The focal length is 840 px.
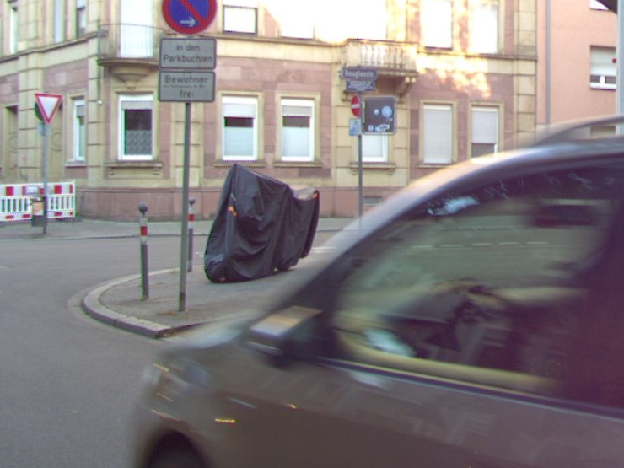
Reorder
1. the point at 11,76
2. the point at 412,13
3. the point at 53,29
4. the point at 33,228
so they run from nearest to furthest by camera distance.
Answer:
the point at 33,228 → the point at 412,13 → the point at 53,29 → the point at 11,76

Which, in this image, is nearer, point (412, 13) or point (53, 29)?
point (412, 13)

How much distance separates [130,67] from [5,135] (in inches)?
369

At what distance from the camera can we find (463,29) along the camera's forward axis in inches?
1040

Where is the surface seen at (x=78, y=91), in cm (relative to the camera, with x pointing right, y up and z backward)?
(-661, 412, -2636)

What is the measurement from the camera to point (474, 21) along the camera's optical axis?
26638mm

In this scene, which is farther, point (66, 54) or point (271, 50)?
point (66, 54)

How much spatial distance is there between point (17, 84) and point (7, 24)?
2454mm

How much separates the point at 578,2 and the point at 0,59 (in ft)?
65.7

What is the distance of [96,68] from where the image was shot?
25010mm

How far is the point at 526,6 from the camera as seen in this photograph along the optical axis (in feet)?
87.6

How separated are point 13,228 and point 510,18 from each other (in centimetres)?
1574

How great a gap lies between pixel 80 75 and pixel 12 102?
557 centimetres

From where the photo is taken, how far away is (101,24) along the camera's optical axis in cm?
2483

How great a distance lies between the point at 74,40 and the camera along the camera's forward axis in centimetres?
2624

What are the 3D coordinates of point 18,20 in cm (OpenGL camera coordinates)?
(-948, 695, -3002)

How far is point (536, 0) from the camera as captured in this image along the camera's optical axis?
2687 centimetres

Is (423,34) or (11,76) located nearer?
(423,34)

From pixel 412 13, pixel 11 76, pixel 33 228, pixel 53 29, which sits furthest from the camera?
pixel 11 76

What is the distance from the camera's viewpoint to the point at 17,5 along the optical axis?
30.2m

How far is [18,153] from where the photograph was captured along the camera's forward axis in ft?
98.1

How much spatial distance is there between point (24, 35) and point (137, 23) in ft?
21.2

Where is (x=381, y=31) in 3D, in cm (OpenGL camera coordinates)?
(217, 605, -2573)
